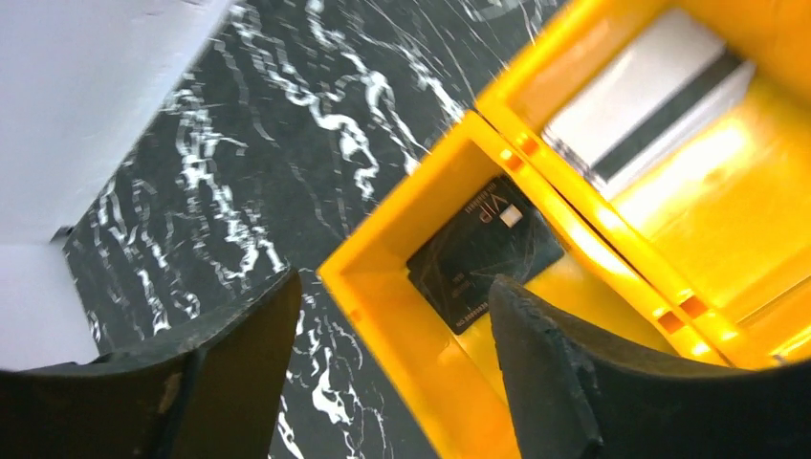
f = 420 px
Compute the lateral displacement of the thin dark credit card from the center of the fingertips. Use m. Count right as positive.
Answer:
+0.063
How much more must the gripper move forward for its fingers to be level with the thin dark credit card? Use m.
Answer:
0.081
